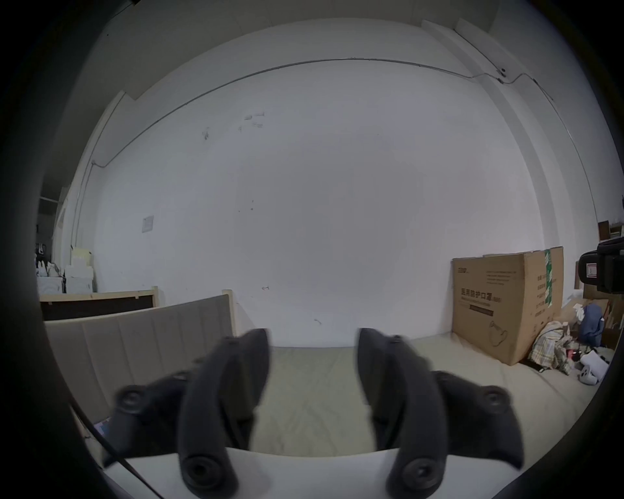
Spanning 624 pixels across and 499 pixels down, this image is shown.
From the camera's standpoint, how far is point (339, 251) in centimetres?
112.8

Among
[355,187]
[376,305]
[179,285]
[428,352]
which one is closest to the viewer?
[428,352]

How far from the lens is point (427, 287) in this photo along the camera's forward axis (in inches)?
40.43

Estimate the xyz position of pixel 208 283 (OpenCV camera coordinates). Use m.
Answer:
(-0.787, 0.255, 1.238)

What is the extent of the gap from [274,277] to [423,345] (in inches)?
40.53

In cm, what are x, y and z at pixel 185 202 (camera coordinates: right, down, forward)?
(-112.7, -42.5, 134.9)

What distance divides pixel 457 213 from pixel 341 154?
932mm

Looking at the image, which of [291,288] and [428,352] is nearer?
[428,352]

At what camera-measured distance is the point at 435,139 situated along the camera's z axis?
107.8cm

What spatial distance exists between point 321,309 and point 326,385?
512 millimetres

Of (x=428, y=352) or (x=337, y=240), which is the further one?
(x=337, y=240)

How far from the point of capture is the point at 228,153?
52.27 inches

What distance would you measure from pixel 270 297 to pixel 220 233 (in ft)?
1.99

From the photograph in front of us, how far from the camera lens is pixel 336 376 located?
710mm

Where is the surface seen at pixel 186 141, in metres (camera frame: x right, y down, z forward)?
(-1.358, -1.164, 1.446)

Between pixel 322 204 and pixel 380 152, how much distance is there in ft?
1.91

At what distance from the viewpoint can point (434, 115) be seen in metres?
1.08

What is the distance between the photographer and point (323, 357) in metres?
0.91

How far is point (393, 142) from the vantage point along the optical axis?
3.728 ft

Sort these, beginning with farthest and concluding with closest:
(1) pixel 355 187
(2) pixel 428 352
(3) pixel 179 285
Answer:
(3) pixel 179 285
(1) pixel 355 187
(2) pixel 428 352

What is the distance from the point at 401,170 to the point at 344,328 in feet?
3.69

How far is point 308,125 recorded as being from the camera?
1243 mm

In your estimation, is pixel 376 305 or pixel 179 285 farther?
pixel 179 285
